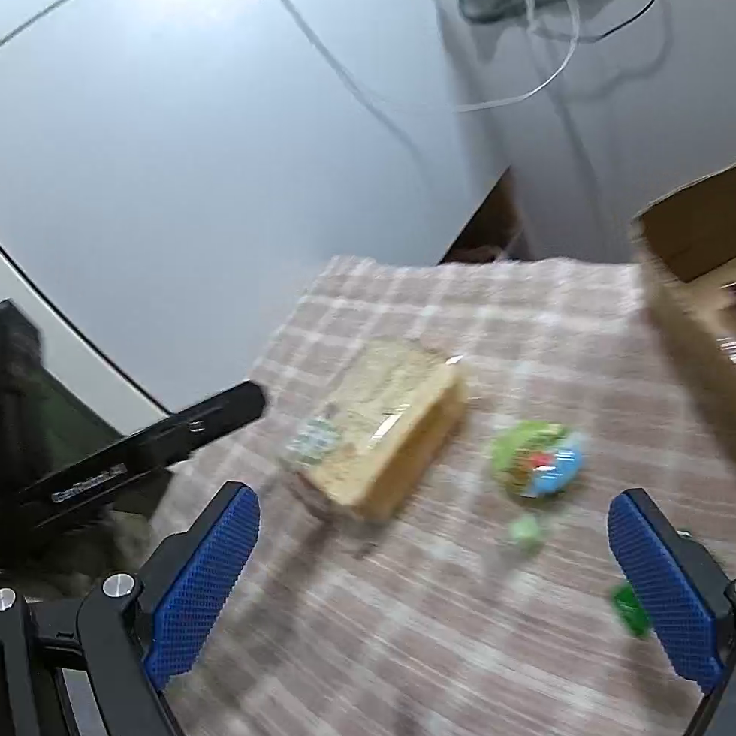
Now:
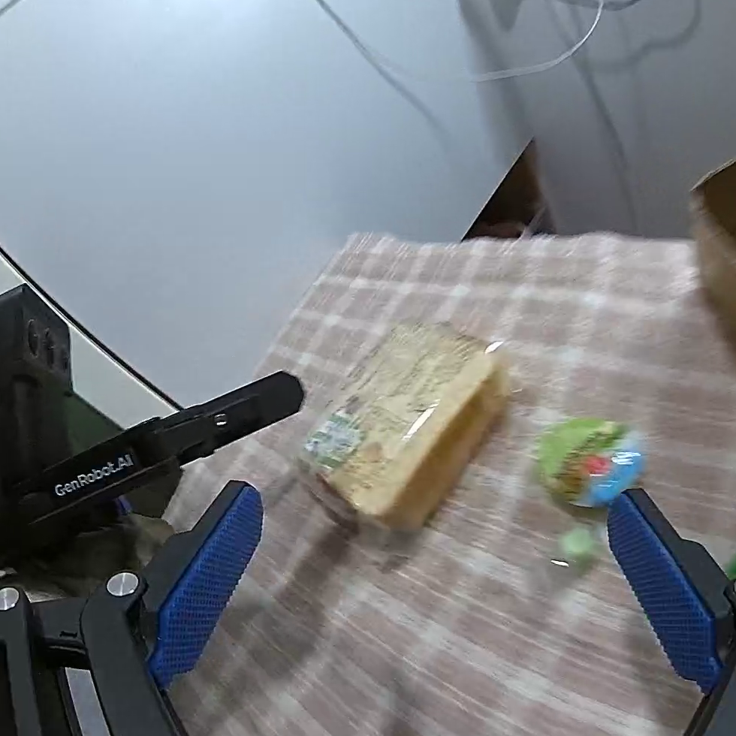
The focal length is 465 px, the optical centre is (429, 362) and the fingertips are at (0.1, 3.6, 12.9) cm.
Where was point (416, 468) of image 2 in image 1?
[384, 465]
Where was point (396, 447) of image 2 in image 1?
[368, 446]
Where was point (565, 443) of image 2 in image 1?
[514, 442]
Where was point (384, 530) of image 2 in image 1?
[357, 521]
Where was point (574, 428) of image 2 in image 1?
[523, 430]
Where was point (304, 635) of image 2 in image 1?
[282, 617]
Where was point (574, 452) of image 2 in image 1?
[522, 450]
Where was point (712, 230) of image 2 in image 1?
[648, 256]
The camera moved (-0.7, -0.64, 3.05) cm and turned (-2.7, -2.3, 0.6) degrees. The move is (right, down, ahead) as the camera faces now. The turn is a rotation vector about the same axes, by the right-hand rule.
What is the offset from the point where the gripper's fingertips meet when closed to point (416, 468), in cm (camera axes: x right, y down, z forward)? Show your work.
In image 1: (384, 465)
Lens distortion: small
Corrected for the turn = (384, 465) rotated by (2.7, 2.3, -0.6) degrees = (404, 442)
Parallax in y = 442 − 468 = -26 px
Pixels from centre = 442 − 362 = 80 px
Depth = (focal length × move down − pixels from centre × move ahead) ÷ parallax = (465 × (-0.64) − 80 × 3.05) ÷ (-26) = (-297.6 − 244) ÷ (-26) = -541.6 ÷ (-26) = 20.8 cm
Right of the camera = (x − centre x) × depth ÷ focal length = (416 − 429) × 20.8 ÷ 465 = -0.6 cm
Down from the camera = (y − centre y) × depth ÷ focal length = (468 − 362) × 20.8 ÷ 465 = 4.7 cm
Offset = (right, down, depth) − fingertips = (-0.6, 4.7, 20.8) − (0.1, 3.6, 12.9) = (-0.7, 1.1, 7.9) cm
Would closing now pinch that exact spot? no
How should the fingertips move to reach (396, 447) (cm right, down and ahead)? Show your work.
In image 1: (368, 446)
Lens distortion: small
Corrected for the turn = (368, 446) rotated by (2.7, 2.3, -0.6) degrees = (388, 424)
Parallax in y = 424 − 447 = -23 px
Pixels from centre = 424 − 362 = 62 px
Depth = (focal length × move down − pixels from centre × move ahead) ÷ parallax = (465 × (-0.64) − 62 × 3.05) ÷ (-23) = (-297.6 − 189.1) ÷ (-23) = -486.7 ÷ (-23) = 21.2 cm
Right of the camera = (x − centre x) × depth ÷ focal length = (396 − 429) × 21.2 ÷ 465 = -1.5 cm
Down from the camera = (y − centre y) × depth ÷ focal length = (447 − 362) × 21.2 ÷ 465 = 3.9 cm
Offset = (right, down, depth) − fingertips = (-1.5, 3.9, 21.2) − (0.1, 3.6, 12.9) = (-1.6, 0.3, 8.3) cm
Would closing now pinch that exact spot? no
